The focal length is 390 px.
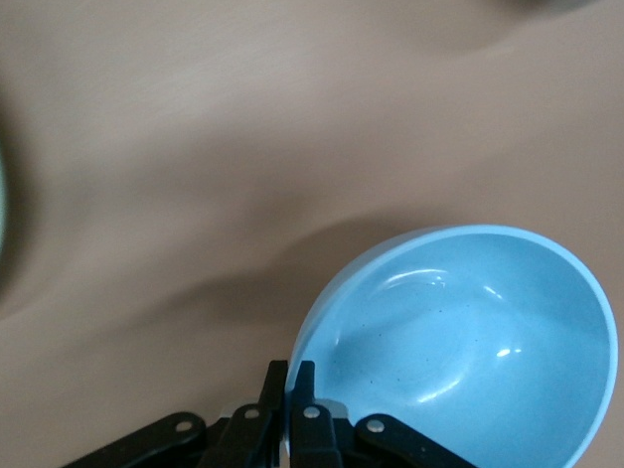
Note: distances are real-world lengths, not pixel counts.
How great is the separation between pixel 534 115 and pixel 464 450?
0.190m

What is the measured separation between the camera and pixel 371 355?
18.2 cm

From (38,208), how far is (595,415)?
26.8cm

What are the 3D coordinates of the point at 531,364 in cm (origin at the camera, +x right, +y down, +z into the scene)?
(9.9, 5.9, 17.2)

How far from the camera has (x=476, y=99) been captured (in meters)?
0.219

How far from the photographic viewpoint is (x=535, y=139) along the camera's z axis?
0.232 metres

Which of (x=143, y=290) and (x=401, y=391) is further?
(x=143, y=290)

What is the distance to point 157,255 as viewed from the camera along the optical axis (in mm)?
208

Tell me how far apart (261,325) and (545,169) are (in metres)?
0.200

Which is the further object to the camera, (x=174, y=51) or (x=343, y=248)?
(x=343, y=248)

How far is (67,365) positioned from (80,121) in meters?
0.134

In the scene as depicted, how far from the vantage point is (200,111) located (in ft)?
0.638

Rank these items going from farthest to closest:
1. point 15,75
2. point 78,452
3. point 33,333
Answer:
point 78,452 > point 33,333 > point 15,75

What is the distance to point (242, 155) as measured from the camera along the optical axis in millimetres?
204

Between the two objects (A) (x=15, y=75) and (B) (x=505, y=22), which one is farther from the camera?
(B) (x=505, y=22)

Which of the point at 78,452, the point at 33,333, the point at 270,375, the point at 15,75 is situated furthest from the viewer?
the point at 78,452

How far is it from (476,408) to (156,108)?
214 mm

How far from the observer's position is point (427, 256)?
17.0cm

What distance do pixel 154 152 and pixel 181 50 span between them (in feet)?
0.168

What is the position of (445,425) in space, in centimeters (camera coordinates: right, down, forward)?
(6.5, 9.4, 18.5)

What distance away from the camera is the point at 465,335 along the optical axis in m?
0.183

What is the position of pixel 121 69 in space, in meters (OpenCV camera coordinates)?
(-0.091, -0.079, 0.184)

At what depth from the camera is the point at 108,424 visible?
0.228m
